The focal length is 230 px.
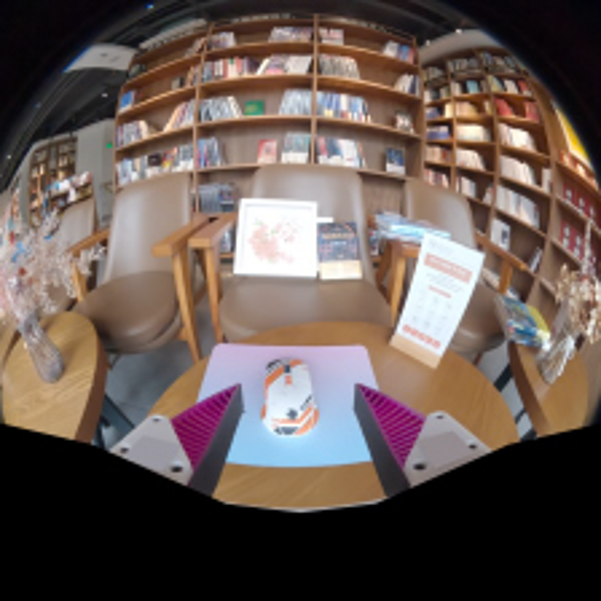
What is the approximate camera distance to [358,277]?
819 mm

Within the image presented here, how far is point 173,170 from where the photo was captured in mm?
1482

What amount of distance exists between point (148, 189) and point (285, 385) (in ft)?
3.28

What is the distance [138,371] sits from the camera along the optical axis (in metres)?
0.90

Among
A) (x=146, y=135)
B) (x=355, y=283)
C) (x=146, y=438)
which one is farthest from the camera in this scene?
(x=146, y=135)

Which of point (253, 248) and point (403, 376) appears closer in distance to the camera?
point (403, 376)

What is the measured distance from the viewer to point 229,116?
4.012ft

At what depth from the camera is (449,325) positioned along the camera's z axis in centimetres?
32.5

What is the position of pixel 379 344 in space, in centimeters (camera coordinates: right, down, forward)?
(14.3, 8.2, 40.5)

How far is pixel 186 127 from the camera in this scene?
47.59 inches

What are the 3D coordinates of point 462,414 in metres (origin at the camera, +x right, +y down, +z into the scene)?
(0.253, 0.180, 0.265)

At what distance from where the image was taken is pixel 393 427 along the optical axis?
9.7 centimetres

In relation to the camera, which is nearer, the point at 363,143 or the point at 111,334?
the point at 111,334

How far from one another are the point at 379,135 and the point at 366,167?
0.34 m

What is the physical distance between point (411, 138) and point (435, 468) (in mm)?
2088

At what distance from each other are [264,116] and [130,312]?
149.6 cm

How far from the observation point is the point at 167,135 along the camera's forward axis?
1272mm

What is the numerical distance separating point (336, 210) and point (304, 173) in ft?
0.66

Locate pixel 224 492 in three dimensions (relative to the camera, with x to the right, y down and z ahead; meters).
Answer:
(-0.086, 0.216, 0.182)

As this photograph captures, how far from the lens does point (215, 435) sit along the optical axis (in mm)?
94

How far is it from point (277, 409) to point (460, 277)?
1.013 feet

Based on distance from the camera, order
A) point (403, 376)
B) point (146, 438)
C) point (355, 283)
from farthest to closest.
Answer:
point (355, 283) > point (403, 376) > point (146, 438)

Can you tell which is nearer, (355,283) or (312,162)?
(355,283)
